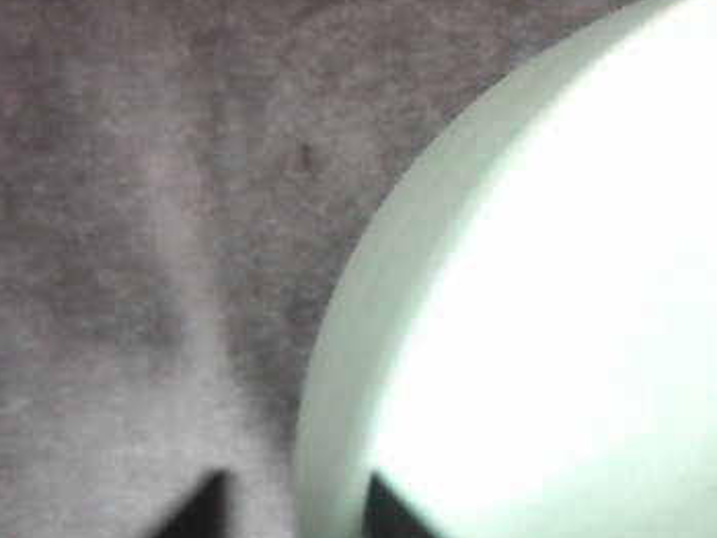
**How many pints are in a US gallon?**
There are 8 pints in a US gallon.

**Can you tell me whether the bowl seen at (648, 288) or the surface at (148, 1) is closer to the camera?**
surface at (148, 1)

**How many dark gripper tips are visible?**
Two

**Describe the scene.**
A large, pale, rounded dish-like object fills the right side of the view, its inside very brightly lit. It rests on a mottled grey-brown surface. Two dark, blurry gripper tips show at the bottom edge.

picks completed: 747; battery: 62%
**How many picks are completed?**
747 picks have been completed.

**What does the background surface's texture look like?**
Mottled and grainy

